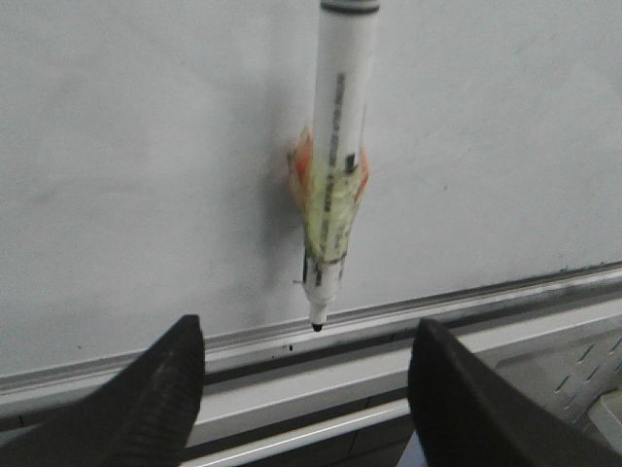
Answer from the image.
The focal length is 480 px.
How far from the camera would you say pixel (233, 103) is?
A) 308mm
B) 68mm
C) 657mm
D) 144mm
D)
How far from the camera would you say pixel (244, 138) is?
A) 496mm
B) 275mm
C) 153mm
D) 896mm
C)
How far from the camera would you say pixel (483, 175) is?
A) 207mm
B) 116mm
A)
How far from the camera would you say pixel (192, 182) is?
A) 155mm
B) 78mm
A)
